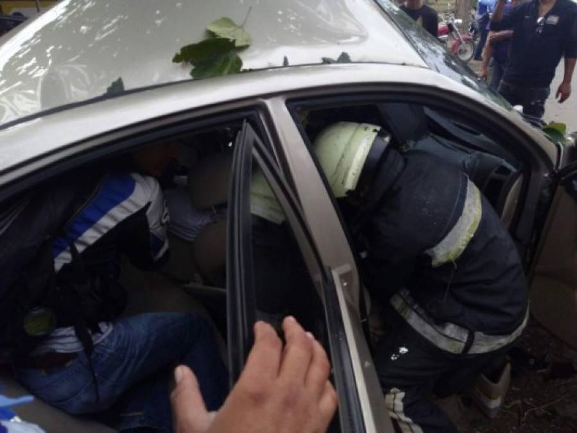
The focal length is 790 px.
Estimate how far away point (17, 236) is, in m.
2.289
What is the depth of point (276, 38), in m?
2.715
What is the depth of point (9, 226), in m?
2.280
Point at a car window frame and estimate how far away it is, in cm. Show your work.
Pixel: (465, 113)
Endpoints: (294, 95), (546, 178)
Apparent size = √((546 - 294)² + (178 - 95)²) = 265 px
Physical size ≈ 96.8 cm
Depth = focal length · physical size / apparent size = 790 · 96.8 / 265 = 288.6 cm
